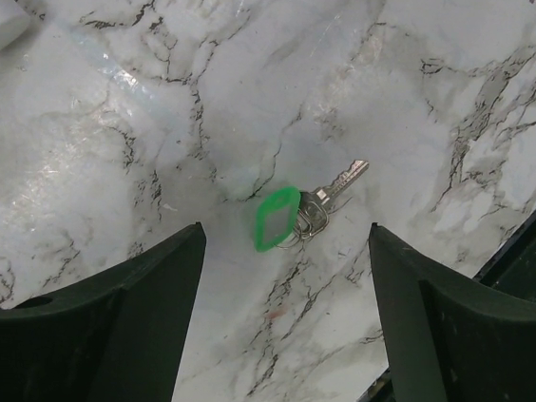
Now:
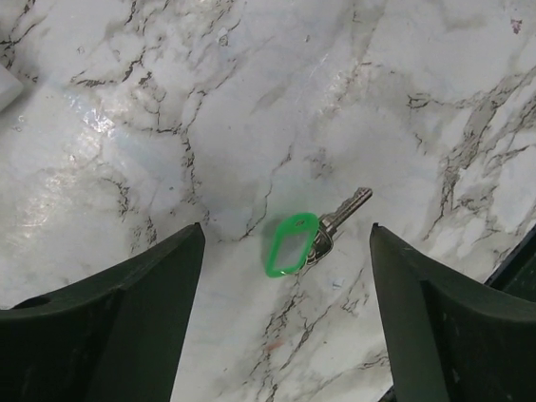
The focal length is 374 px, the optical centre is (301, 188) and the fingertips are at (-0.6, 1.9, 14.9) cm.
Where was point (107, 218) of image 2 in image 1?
[111, 169]
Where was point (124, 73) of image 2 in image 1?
[134, 16]
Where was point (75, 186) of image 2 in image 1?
[79, 133]
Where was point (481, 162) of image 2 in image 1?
[491, 134]
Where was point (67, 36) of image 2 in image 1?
out of view
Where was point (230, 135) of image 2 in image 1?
[241, 89]
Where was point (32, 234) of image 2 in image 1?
[33, 181]
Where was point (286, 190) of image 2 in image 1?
[295, 150]
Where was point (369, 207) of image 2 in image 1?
[376, 174]
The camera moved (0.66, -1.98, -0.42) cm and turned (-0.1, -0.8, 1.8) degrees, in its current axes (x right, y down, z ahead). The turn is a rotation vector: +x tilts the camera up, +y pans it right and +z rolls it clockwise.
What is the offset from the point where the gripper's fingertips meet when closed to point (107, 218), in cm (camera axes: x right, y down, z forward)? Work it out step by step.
In image 1: (111, 169)
Lens distortion: small
With the camera's turn undone = (111, 169) rotated by (0.1, 0.8, -1.8) degrees = (117, 174)
Shift in y = 174 − 218 = -44 px
Pixels from centre = 174 − 188 = -14 px
Depth = (focal length × move down − pixels from centre × move ahead) / shift = (374 × (-1.98) − (-14) × (-0.42)) / (-44) = (-740.52 − 5.88) / (-44) = -746.4 / (-44) = 17.0 cm
Right of the camera = (x − centre x) × depth / focal length = (107 − 301) × 17.0 / 374 = -8.8 cm
Down from the camera = (y − centre y) × depth / focal length = (218 − 188) × 17.0 / 374 = 1.4 cm
Offset = (right, down, depth) − fingertips = (-8.8, 1.4, 17.0) − (-0.6, 1.9, 14.9) = (-8.2, -0.5, 2.1) cm
Between the fingers? no
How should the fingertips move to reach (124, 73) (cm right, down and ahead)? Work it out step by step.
In image 1: (134, 16)
Lens distortion: small
With the camera's turn undone = (134, 16) rotated by (0.1, 0.8, -1.8) degrees = (135, 22)
Shift in y = 22 − 73 = -51 px
Pixels from centre = 22 − 188 = -166 px
Depth = (focal length × move down − pixels from centre × move ahead) / shift = (374 × (-1.98) − (-166) × (-0.42)) / (-51) = (-740.52 − 69.72) / (-51) = -810.24 / (-51) = 15.9 cm
Right of the camera ≈ -7.7 cm
Down from the camera ≈ -5.0 cm
Offset = (right, down, depth) − fingertips = (-7.7, -5.0, 15.9) − (-0.6, 1.9, 14.9) = (-7.1, -6.9, 1.0) cm
Between the fingers? no
